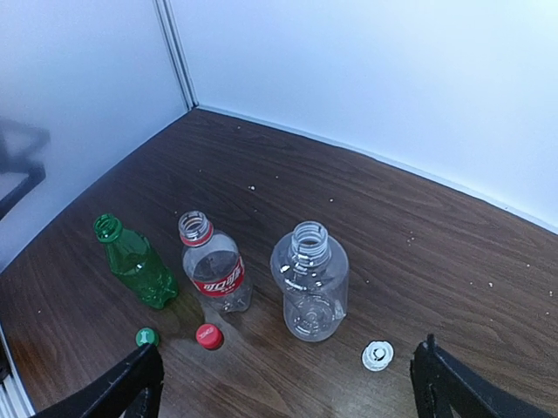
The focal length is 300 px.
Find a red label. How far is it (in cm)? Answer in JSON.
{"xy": [215, 289], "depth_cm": 29.4}
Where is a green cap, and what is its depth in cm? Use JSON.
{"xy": [146, 335], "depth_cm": 32.9}
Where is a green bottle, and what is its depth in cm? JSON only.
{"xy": [134, 261], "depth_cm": 30.0}
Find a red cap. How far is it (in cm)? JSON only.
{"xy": [207, 334], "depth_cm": 32.7}
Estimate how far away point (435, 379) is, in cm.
7.4
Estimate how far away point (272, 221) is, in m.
0.46
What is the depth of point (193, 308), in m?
0.37
